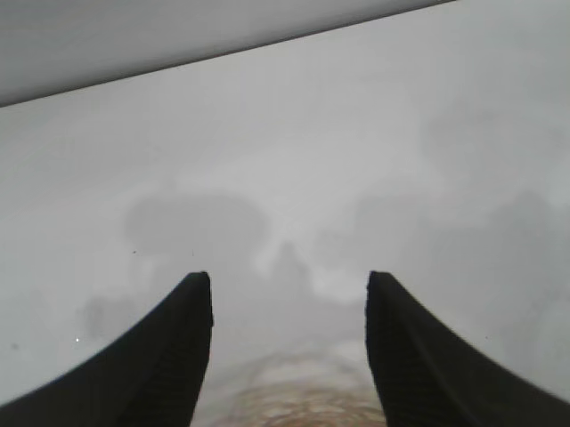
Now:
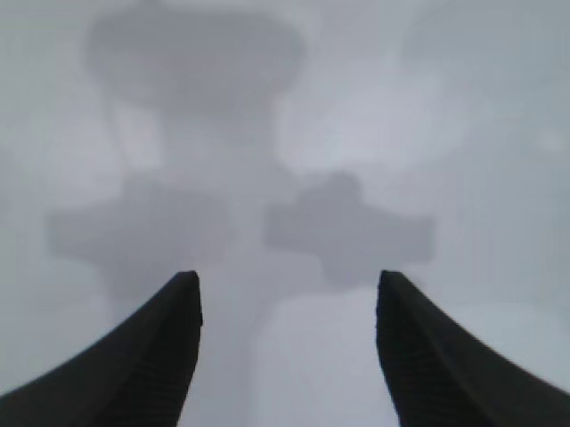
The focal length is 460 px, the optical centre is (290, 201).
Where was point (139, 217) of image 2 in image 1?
out of view
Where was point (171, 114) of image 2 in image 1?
out of view
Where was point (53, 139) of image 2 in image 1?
out of view
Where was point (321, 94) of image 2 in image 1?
out of view
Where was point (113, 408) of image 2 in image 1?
on the gripper
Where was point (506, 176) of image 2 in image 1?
out of view
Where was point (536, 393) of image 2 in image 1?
on the gripper
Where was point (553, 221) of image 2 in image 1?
out of view
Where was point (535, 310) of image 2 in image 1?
out of view
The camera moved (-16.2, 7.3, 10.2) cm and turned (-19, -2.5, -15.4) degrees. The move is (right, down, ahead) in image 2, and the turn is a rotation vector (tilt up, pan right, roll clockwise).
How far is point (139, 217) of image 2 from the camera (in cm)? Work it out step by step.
Match in image 1: out of view, so can't triangulate
Depth ≈ 19.4 cm
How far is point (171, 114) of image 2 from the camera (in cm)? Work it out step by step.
Match in image 1: out of view, so can't triangulate
Depth ≈ 18.6 cm
